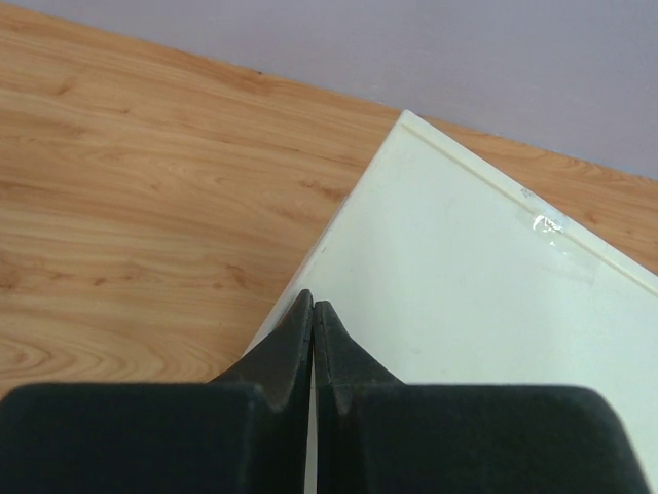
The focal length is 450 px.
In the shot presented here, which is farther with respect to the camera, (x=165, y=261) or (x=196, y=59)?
(x=196, y=59)

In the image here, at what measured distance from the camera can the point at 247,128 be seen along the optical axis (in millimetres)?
459

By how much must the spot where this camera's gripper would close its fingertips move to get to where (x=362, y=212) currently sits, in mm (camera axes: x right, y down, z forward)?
(17, -33, 24)

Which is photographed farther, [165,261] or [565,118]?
[565,118]

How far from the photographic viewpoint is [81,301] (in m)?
0.351

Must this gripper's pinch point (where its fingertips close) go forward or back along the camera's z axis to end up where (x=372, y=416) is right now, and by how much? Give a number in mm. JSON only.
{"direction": "back", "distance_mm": 115}

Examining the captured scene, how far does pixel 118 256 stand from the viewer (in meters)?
0.373

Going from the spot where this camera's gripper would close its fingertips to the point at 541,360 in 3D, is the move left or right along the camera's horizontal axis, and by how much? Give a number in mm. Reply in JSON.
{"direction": "right", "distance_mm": 87}

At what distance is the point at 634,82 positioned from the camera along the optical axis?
1.546 ft

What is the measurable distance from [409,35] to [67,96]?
13.20 inches

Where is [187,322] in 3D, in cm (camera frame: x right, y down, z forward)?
(-11.9, 6.3, 36.9)

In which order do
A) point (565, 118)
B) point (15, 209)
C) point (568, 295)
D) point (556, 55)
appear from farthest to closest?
point (565, 118) > point (556, 55) > point (15, 209) > point (568, 295)

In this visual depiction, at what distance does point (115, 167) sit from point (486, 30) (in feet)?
1.221

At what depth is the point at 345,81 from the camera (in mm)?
496

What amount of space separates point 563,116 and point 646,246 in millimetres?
200

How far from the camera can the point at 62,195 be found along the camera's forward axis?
378 millimetres

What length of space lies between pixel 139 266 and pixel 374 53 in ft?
1.025

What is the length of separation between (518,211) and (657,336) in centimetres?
8.1

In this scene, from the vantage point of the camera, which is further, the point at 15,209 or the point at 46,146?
the point at 46,146

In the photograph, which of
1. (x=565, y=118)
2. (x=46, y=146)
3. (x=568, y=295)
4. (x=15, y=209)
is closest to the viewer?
(x=568, y=295)

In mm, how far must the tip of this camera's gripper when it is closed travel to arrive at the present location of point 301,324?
34

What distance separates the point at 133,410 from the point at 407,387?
0.021m

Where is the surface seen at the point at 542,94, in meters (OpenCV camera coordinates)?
(0.235, -0.168, 0.493)

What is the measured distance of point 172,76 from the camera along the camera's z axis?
1.495ft

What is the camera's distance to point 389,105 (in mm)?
525

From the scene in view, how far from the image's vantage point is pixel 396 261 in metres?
0.170

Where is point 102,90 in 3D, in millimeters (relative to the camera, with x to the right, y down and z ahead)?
(-222, -153, 427)
